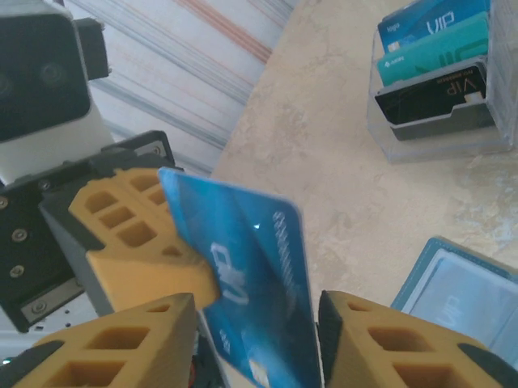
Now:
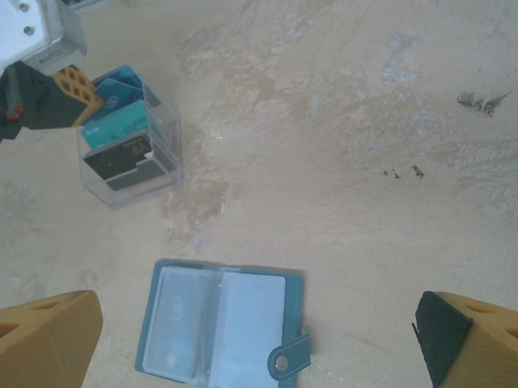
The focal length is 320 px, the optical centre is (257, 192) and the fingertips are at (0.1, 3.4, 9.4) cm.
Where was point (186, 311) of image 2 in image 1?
[466, 324]
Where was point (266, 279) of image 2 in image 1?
out of view
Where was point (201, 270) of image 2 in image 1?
[508, 281]
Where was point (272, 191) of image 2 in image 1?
out of view
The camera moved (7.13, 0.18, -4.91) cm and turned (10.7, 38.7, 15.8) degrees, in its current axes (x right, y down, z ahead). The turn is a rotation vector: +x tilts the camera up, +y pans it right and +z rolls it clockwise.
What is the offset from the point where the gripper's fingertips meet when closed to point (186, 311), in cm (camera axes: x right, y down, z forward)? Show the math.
Same point in image 1: (466, 324)
Lens distortion: small
With the camera's turn undone = (466, 324) rotated by (-10.7, -38.7, -15.8) degrees = (264, 338)
Shift in x = 264 - 186 = 78 px
Pixels from centre = 264 - 257 = 7 px
Depth = (focal length * move right - pixels from centre * move ahead) / shift = (320 * 7.13 - 7 * (-4.91)) / 78 = (2281.6 - (-34.37)) / 78 = 2315.97 / 78 = 29.7 cm
Right of the camera = (x - centre x) * depth / focal length = (186 - 257) * 29.7 / 320 = -6.6 cm
Down from the camera = (y - centre y) * depth / focal length = (311 - 192) * 29.7 / 320 = 11.0 cm
From the fingertips = (right, down, depth) - fingertips = (-6.6, 11.0, 29.7) - (0.1, 3.4, 9.4) = (-6.7, 7.6, 20.3) cm
Between the fingers? no
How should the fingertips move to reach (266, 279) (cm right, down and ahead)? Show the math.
Same point in image 1: out of view, so can't triangulate
Estimated depth ~ 27.7 cm
Right of the camera = (x - centre x) * depth / focal length = (266 - 257) * 27.7 / 320 = 0.8 cm
Down from the camera = (y - centre y) * depth / focal length = (279 - 192) * 27.7 / 320 = 7.5 cm
From the fingertips = (right, down, depth) - fingertips = (0.8, 7.5, 27.7) - (0.1, 3.4, 9.4) = (0.7, 4.1, 18.3) cm
Between the fingers? no
